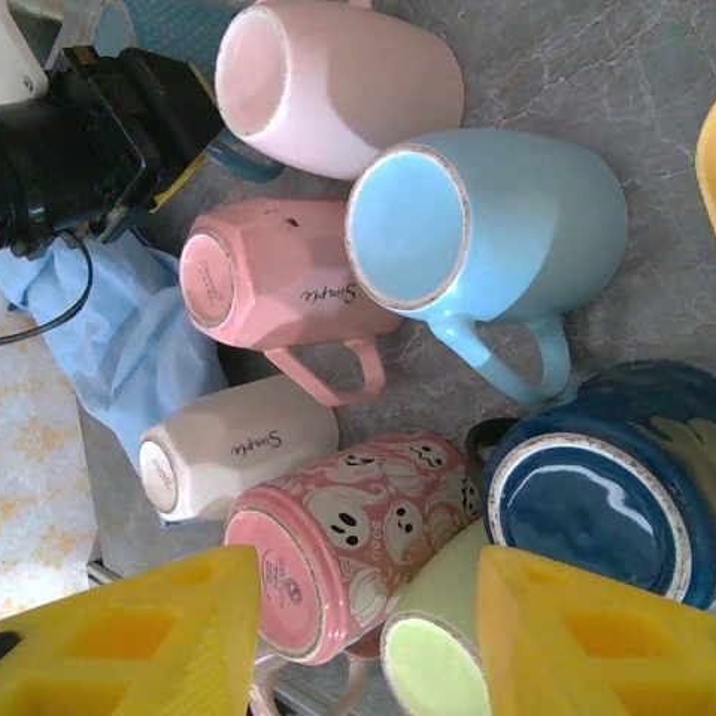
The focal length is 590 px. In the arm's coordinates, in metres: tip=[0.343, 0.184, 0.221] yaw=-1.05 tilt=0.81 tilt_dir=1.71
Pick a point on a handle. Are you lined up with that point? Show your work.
Handle: at (454, 328)
Going straight down, the gripper lands at: (698, 383)
Gap right in the image ~ -0.064 m
Gap up in the image ~ 0.022 m
Image right, in the arm's axes = (cos(yaw), sin(yaw)) = (cos(-1.05), sin(-1.05)) = (0.498, -0.867)
Image up, in the arm's axes = (-sin(yaw), cos(yaw)) = (0.867, 0.498)
Move = gap right * image right + gap up * image up = -0.064 * (0.498, -0.867) + 0.022 * (0.867, 0.498) = (-0.013, 0.066) m
New position = tip + move = (0.343, 0.184) + (-0.013, 0.066) = (0.330, 0.250) m
Length of the move = sqrt((-0.013)**2 + 0.066**2) = 0.067 m
Lined up (within 0.02 m)? 0.067 >= 0.02, so no
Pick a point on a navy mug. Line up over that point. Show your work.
Navy mug: at (639, 481)
Going straight down, the gripper lands at: (698, 383)
Gap right in the image ~ 0.001 m
Gap up in the image ~ -0.020 m
Image right, in the arm's axes = (cos(yaw), sin(yaw)) = (cos(-1.05), sin(-1.05)) = (0.498, -0.867)
Image up, in the arm's axes = (-sin(yaw), cos(yaw)) = (0.867, 0.498)
Move = gap right * image right + gap up * image up = 0.001 * (0.498, -0.867) + (-0.020) * (0.867, 0.498) = (-0.017, -0.011) m
New position = tip + move = (0.343, 0.184) + (-0.017, -0.011) = (0.326, 0.173) m
Length of the move = sqrt((-0.017)**2 + (-0.011)**2) = 0.02025 m
Lined up to begin with (within 0.02 m)? 0.02025 >= 0.02, so no
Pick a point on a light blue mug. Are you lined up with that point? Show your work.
Light blue mug: at (476, 224)
Going straight down, the gripper lands at: (698, 383)
Gap right in the image ~ -0.048 m
Gap up in the image ~ 0.057 m
Image right, in the arm's axes = (cos(yaw), sin(yaw)) = (cos(-1.05), sin(-1.05)) = (0.498, -0.867)
Image up, in the arm's axes = (-sin(yaw), cos(yaw)) = (0.867, 0.498)
Move = gap right * image right + gap up * image up = -0.048 * (0.498, -0.867) + 0.057 * (0.867, 0.498) = (0.026, 0.070) m
New position = tip + move = (0.343, 0.184) + (0.026, 0.070) = (0.369, 0.254) m
Length of the move = sqrt(0.026**2 + 0.070**2) = 0.075 m
Lined up (within 0.02 m)? 0.075 >= 0.02, so no
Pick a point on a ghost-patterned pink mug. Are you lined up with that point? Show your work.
Ghost-patterned pink mug: at (343, 528)
Going straight down, the gripper lands at: (698, 383)
Gap right in the image ~ -0.115 m
Gap up in the image ~ -0.071 m
Image right, in the arm's axes = (cos(yaw), sin(yaw)) = (cos(-1.05), sin(-1.05)) = (0.498, -0.867)
Image up, in the arm's axes = (-sin(yaw), cos(yaw)) = (0.867, 0.498)
Move = gap right * image right + gap up * image up = -0.115 * (0.498, -0.867) + (-0.071) * (0.867, 0.498) = (-0.119, 0.064) m
New position = tip + move = (0.343, 0.184) + (-0.119, 0.064) = (0.224, 0.248) m
Length of the move = sqrt((-0.119)**2 + 0.064**2) = 0.135 m
Lined up (within 0.02 m)? 0.135 >= 0.02, so no
